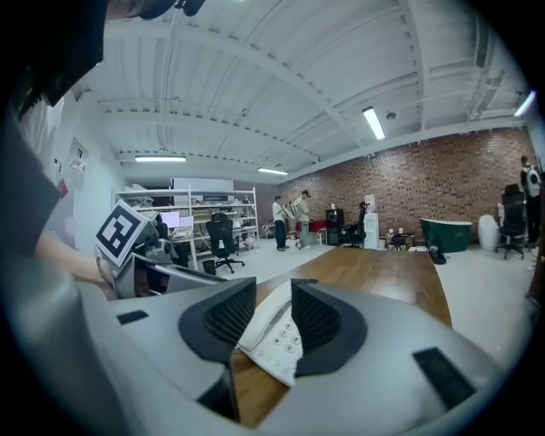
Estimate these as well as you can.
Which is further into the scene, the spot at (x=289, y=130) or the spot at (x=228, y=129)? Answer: the spot at (x=289, y=130)
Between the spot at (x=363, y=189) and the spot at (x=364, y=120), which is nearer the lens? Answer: the spot at (x=364, y=120)
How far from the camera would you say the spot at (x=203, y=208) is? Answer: roughly 3.17 m
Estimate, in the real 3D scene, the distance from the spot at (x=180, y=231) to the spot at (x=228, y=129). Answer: roughly 2.26 m
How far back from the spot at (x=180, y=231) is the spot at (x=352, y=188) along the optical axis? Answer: roughly 0.99 m
